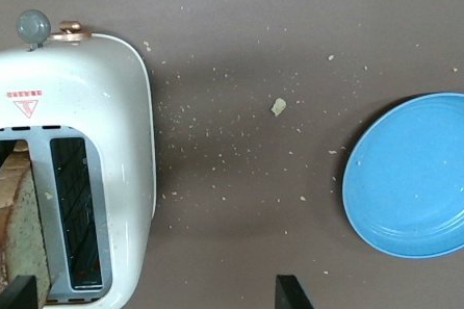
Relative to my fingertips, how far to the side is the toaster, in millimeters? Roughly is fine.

I need to move sideways to line up with the toaster, and the move is 68 millimeters to the left.

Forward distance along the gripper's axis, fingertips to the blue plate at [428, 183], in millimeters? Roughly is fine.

Along the tool axis, the blue plate sits beyond the tool tip by 299 millimeters.

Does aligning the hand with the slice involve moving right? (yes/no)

No.

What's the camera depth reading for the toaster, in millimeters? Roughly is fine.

The toaster lies at roughly 273 millimeters from the camera.

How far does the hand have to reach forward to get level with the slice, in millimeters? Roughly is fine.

Counting only the direction the gripper points, the slice is ahead of the jaw tips by 73 millimeters.

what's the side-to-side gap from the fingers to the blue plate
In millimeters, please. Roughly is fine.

The horizontal offset in the image from the tool tip to the blue plate is 294 millimeters to the right.

